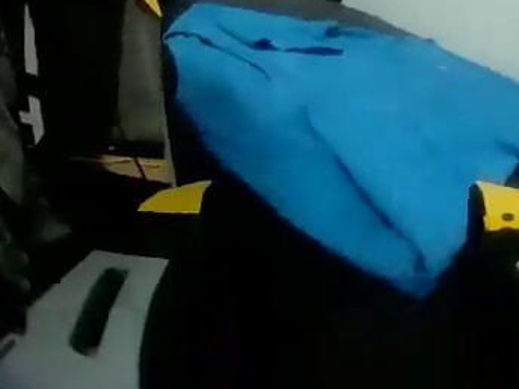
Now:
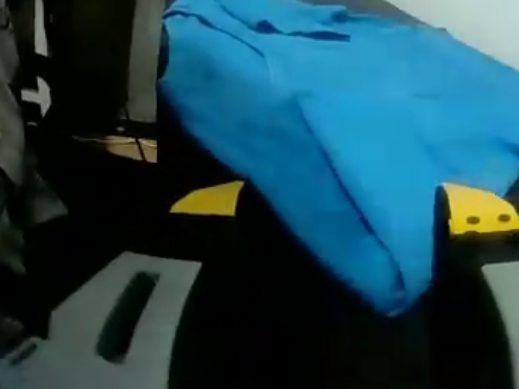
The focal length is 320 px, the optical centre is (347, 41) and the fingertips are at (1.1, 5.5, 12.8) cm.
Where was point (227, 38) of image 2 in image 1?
[228, 56]
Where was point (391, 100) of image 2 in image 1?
[392, 108]
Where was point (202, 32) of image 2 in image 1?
[205, 51]
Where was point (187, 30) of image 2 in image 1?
[190, 50]
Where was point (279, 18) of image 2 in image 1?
[276, 36]
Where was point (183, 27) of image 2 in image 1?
[185, 47]
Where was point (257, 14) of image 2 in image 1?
[254, 32]
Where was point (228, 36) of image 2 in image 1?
[229, 55]
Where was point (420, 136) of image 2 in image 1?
[423, 139]
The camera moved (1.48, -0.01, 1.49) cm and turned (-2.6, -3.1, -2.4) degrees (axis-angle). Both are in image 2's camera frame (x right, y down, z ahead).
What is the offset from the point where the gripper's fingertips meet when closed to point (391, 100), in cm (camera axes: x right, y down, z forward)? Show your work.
Match in image 1: (392, 108)
Lens distortion: small
With the camera's turn undone = (392, 108) rotated by (2.6, 3.1, 2.4) degrees = (407, 96)
Shift in x = 407 - 391 = 16 px
Pixels from centre = 407 - 347 = 60 px
Depth = (focal length * move right - pixels from centre * move ahead) / shift = (320 * 1.48 - 60 * 1.49) / 16 = (473.6 - 89.4) / 16 = 384.2 / 16 = 24.0 cm
Right of the camera = (x - centre x) * depth / focal length = (391 - 347) * 24.0 / 320 = 3.3 cm
Down from the camera = (y - centre y) * depth / focal length = (100 - 41) * 24.0 / 320 = 4.4 cm
Offset = (right, down, depth) - fingertips = (3.3, 4.4, 24.0) - (1.1, 5.5, 12.8) = (2.2, -1.1, 11.2) cm
Between the fingers? no
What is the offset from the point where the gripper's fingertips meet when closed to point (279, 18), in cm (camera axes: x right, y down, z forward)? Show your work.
Match in image 1: (276, 36)
Lens distortion: small
With the camera's turn undone = (276, 36) rotated by (2.6, 3.1, 2.4) degrees = (294, 19)
Shift in x = 294 - 279 = 15 px
Pixels from centre = 294 - 347 = -53 px
Depth = (focal length * move right - pixels from centre * move ahead) / shift = (320 * 1.48 - (-53) * 1.49) / 15 = (473.6 - (-78.97)) / 15 = 552.57 / 15 = 36.8 cm
Right of the camera ≈ -8.0 cm
Down from the camera ≈ -2.6 cm
Offset = (right, down, depth) - fingertips = (-8.0, -2.6, 36.8) - (1.1, 5.5, 12.8) = (-9.1, -8.1, 24.0) cm
Between the fingers? no
